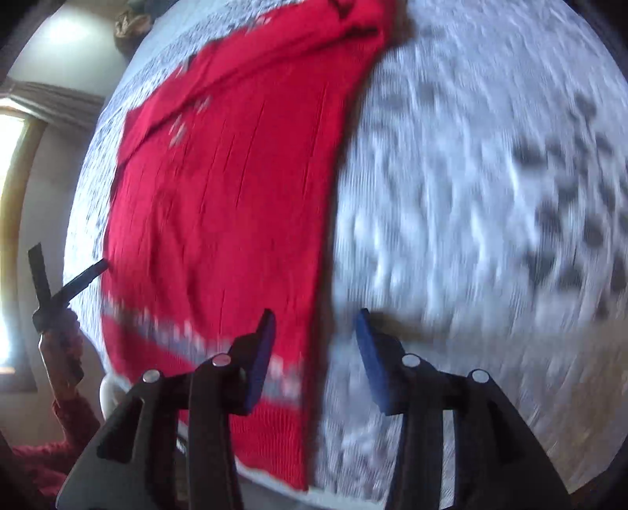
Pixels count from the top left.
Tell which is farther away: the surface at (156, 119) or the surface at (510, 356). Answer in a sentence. The surface at (156, 119), it's more distant.
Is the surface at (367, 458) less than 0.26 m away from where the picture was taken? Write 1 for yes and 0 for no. 1
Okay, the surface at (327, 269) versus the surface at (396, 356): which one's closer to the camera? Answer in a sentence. I'd say the surface at (396, 356).
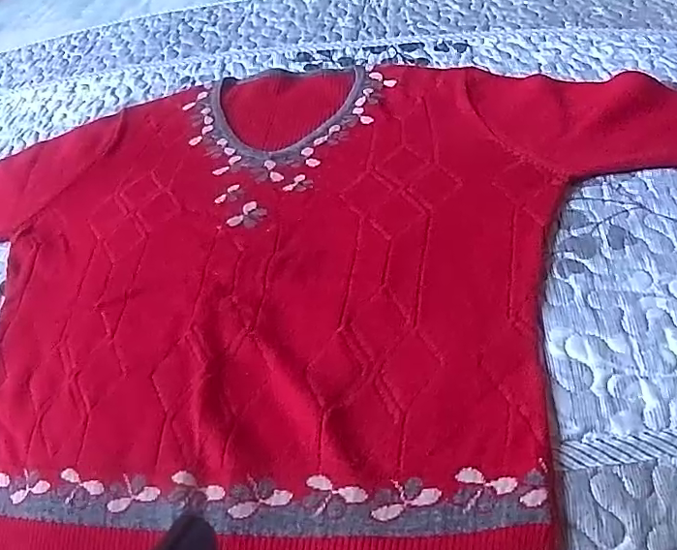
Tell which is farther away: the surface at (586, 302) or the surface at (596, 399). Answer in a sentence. The surface at (586, 302), it's more distant.
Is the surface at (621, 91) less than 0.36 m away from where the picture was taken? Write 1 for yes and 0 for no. 0
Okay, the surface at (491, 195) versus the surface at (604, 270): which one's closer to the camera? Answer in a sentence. I'd say the surface at (604, 270).
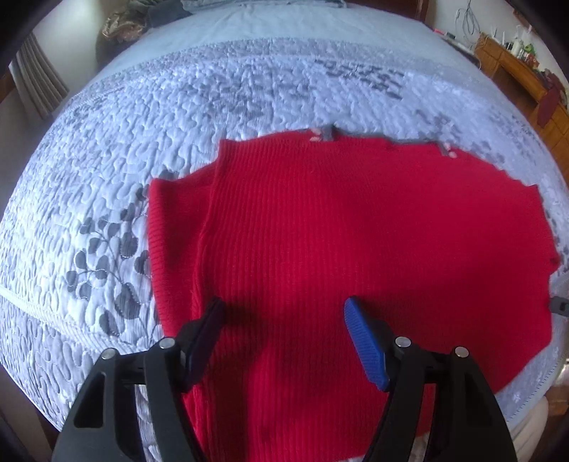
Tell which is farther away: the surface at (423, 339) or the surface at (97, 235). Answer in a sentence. The surface at (97, 235), it's more distant.
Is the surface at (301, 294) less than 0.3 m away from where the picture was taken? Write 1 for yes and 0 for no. 1
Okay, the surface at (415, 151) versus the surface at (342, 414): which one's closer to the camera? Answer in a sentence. I'd say the surface at (342, 414).
